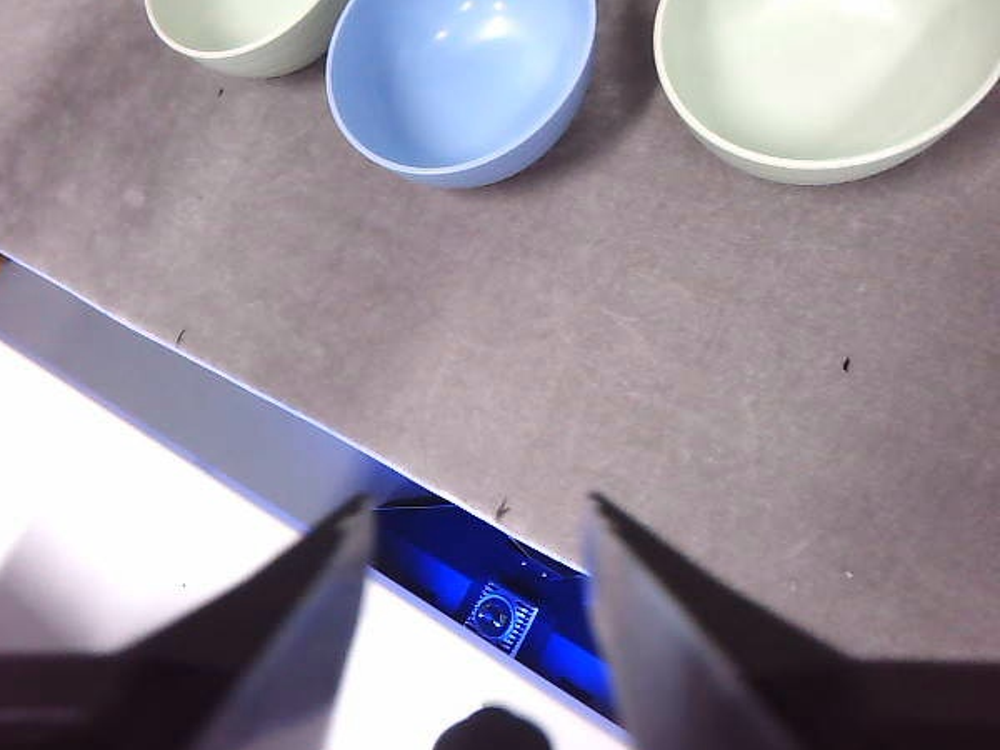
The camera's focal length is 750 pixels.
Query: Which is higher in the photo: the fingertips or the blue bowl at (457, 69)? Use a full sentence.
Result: In the photo, the blue bowl at (457, 69) appears higher than the fingertips.
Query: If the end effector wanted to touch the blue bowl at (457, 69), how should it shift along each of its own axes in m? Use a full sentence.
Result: The three-part move needed to put the fingertips on the blue bowl is 0.011 m to the left, 0.076 m up and 0.332 m forward.
